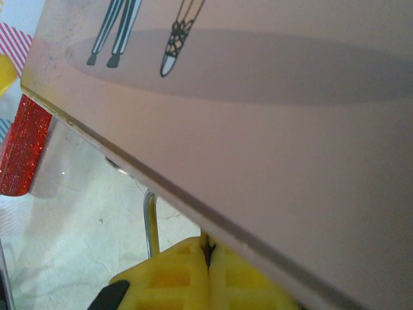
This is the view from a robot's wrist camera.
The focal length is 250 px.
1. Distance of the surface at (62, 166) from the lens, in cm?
30.0 cm
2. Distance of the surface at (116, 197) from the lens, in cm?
20.7 cm
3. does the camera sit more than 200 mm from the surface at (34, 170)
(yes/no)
yes
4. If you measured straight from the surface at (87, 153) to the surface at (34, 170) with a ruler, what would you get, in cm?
15.6 cm
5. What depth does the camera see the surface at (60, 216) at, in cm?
27.5 cm
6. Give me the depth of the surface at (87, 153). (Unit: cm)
26.2 cm
